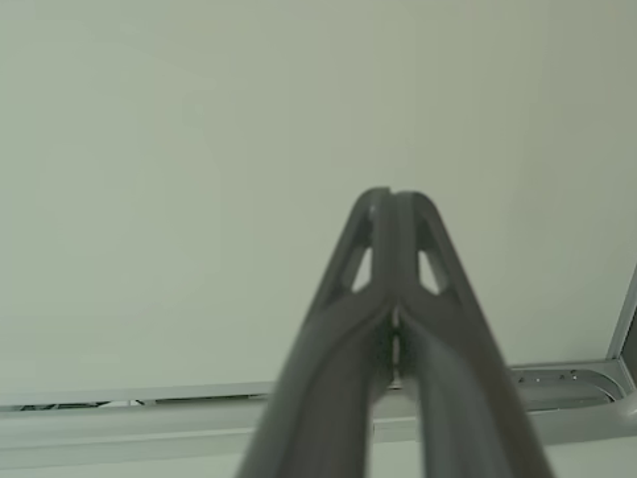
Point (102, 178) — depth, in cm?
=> About 73.3cm
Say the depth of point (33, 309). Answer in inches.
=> About 33.7in
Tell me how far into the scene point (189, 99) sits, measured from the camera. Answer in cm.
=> About 67.6cm
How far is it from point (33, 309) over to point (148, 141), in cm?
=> About 29.9cm
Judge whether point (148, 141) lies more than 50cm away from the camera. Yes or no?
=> Yes
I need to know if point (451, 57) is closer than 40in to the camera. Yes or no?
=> Yes
